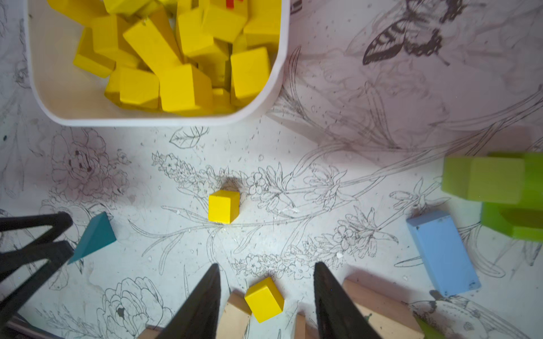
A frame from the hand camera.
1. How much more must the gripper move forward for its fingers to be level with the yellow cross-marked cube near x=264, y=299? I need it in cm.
roughly 5.6 cm
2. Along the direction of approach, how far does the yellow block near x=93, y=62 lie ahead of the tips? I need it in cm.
roughly 15.9 cm
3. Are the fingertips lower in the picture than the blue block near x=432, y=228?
yes
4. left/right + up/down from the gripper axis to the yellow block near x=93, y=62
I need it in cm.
left 18.3 cm, up 8.9 cm
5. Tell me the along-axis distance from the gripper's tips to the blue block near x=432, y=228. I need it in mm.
roughly 58 mm
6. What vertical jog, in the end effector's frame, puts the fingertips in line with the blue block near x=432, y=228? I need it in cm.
down 2.6 cm
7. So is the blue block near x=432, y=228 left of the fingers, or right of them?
right
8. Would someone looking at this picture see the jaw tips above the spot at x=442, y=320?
yes
